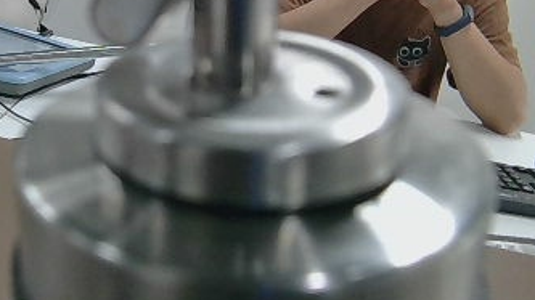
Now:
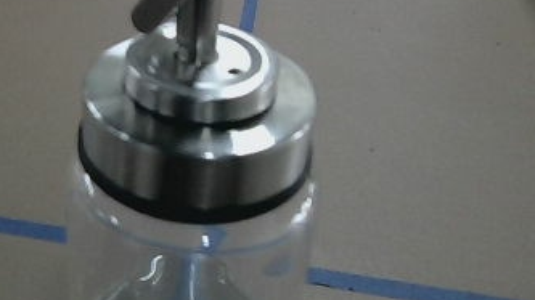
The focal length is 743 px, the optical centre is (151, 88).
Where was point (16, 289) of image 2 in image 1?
out of view
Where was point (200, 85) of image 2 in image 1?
moved
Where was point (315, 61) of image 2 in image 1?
out of view
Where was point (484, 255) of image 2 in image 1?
out of view
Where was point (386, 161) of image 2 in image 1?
out of view
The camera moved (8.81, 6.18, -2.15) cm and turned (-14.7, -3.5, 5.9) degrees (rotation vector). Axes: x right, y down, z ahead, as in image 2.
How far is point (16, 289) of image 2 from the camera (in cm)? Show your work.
Match in image 1: out of view, so can't triangulate
Depth by eye ≈ 32.1 cm
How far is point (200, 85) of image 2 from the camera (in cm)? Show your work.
Match in image 1: it moved, so can't triangulate
Depth by eye ≈ 15.0 cm
